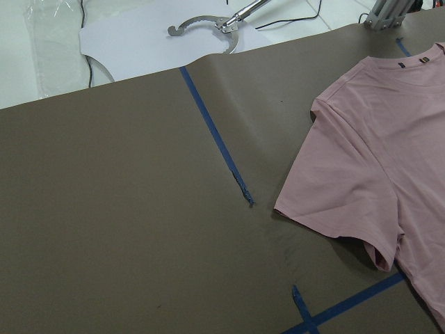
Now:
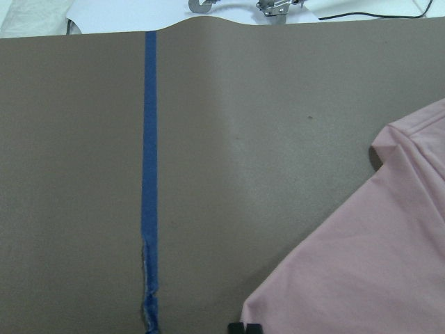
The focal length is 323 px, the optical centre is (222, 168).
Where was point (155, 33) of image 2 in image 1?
[185, 68]
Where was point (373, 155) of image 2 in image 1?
[312, 114]
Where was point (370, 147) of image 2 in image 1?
[310, 111]
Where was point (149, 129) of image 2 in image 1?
[209, 122]
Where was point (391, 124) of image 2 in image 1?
[317, 97]
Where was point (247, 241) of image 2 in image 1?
[273, 162]
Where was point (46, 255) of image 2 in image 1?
[194, 186]
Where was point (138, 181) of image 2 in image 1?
[216, 147]
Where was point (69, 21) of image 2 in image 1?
[86, 55]
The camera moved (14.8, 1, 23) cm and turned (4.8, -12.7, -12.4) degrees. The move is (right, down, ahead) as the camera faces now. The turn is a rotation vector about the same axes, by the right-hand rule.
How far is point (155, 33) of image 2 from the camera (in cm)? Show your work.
Same point in image 1: (185, 68)
Lens distortion: small
With the camera's turn undone = (185, 68) rotated by (-4.8, 12.7, 12.4) degrees = (276, 99)
Parallax in x = 276 - 155 = 121 px
Pixels from centre = 276 - 222 = 54 px
Depth = (focal length * move right - pixels from centre * move ahead) / parallax = (323 * 14.8 - 54 * 23) / 121 = (4780.4 - 1242) / 121 = 3538.4 / 121 = 29.2 cm
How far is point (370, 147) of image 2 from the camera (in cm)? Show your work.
Same point in image 1: (310, 111)
Lens distortion: small
With the camera's turn undone = (310, 111) rotated by (-4.8, 12.7, 12.4) degrees = (400, 164)
Parallax in x = 400 - 370 = 30 px
Pixels from centre = 400 - 222 = 178 px
Depth = (focal length * move right - pixels from centre * move ahead) / parallax = (323 * 14.8 - 178 * 23) / 30 = (4780.4 - 4094) / 30 = 686.4 / 30 = 22.9 cm
